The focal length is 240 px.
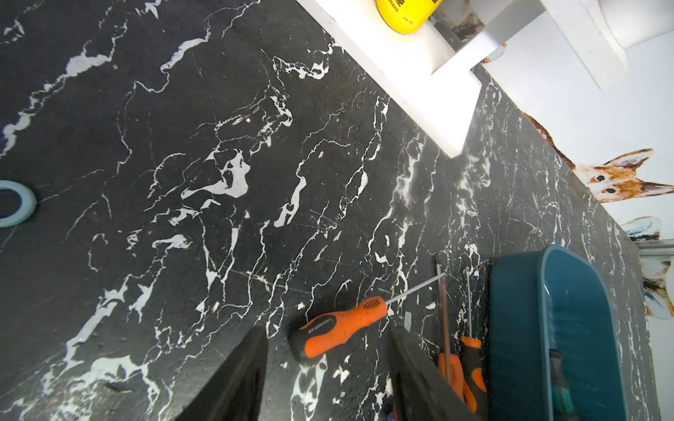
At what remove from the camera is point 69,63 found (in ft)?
0.554

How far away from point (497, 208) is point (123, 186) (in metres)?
0.443

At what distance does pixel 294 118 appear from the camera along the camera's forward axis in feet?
0.786

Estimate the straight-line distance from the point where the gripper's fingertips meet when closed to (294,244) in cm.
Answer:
12.4

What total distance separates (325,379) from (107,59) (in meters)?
0.295

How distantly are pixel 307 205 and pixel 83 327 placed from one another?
169 millimetres

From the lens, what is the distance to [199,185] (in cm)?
19.0

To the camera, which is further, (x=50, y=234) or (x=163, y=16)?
(x=163, y=16)

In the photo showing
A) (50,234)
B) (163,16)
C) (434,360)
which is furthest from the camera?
(434,360)

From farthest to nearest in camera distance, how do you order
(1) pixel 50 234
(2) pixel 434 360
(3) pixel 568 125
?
(3) pixel 568 125 > (2) pixel 434 360 > (1) pixel 50 234

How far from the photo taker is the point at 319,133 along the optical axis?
9.80 inches

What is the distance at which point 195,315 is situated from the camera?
171mm

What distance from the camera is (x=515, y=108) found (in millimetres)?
449

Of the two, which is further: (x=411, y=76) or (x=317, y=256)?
(x=411, y=76)

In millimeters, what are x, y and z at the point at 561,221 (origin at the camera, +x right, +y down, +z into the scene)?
(426, 26, 432)

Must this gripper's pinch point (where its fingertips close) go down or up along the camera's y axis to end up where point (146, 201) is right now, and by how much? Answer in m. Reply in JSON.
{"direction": "up", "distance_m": 0.053}

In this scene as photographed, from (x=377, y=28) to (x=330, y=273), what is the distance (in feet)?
0.943

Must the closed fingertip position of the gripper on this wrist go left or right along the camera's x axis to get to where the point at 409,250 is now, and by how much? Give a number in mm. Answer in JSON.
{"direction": "right", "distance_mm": 90}

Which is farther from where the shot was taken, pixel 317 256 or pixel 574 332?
pixel 574 332

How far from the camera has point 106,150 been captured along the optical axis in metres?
0.168

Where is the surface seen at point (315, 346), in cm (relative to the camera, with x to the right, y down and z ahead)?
(-1.1, 10.5, 18.7)

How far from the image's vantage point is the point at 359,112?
0.279 metres

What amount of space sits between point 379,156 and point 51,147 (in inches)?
10.74

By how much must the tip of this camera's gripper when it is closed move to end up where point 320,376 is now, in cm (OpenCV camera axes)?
(-0.8, 8.5, 10.4)

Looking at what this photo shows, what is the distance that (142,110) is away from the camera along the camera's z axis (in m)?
0.183

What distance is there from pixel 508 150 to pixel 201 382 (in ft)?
1.656

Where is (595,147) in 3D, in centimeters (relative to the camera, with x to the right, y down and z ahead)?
(54.6, -11.3, 48.3)
